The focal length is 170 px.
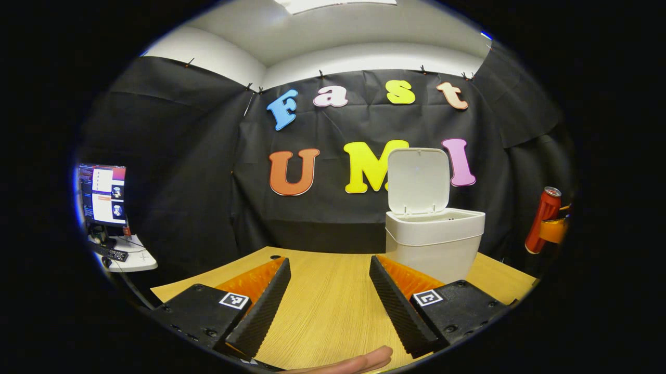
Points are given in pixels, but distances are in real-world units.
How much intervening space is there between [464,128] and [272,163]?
1.21 meters

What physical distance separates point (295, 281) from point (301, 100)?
3.718 ft

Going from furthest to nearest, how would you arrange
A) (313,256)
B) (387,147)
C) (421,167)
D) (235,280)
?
(387,147), (313,256), (421,167), (235,280)

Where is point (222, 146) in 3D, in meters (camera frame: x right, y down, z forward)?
(-0.646, -0.309, 0.813)

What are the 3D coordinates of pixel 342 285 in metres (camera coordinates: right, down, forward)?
(0.036, 0.318, 0.422)

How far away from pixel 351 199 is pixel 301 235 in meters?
0.34

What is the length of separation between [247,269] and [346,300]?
1.188ft

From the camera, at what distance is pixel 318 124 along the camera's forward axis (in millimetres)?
903

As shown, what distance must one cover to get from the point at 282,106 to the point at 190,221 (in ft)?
3.16

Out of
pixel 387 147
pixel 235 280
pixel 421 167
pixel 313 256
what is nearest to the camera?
pixel 235 280

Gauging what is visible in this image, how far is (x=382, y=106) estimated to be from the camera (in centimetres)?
84.4

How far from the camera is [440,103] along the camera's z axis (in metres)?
0.75

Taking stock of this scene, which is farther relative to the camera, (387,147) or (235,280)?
(387,147)

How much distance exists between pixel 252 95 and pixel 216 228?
1121 millimetres

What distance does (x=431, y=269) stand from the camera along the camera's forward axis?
240 mm

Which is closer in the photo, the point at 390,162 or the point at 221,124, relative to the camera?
the point at 390,162

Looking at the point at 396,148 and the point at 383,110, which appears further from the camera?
the point at 383,110

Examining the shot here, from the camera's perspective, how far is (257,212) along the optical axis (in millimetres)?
881

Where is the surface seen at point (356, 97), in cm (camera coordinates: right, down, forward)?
(16.1, -67.3, 88.4)

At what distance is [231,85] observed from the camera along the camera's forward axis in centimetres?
76.0

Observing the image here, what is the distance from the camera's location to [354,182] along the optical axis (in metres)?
0.82

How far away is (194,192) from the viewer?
2.085ft

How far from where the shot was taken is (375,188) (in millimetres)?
798
